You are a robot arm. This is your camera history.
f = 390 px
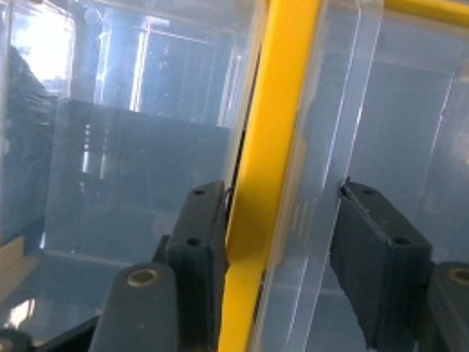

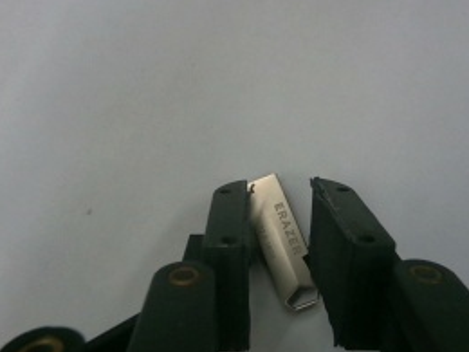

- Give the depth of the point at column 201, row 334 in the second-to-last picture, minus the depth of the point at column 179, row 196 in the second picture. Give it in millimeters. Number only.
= -44
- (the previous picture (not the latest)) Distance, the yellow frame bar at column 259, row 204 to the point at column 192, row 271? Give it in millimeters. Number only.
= 38
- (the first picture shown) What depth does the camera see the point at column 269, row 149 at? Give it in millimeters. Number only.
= 104
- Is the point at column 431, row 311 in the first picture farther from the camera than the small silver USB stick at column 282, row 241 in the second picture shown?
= Nope.
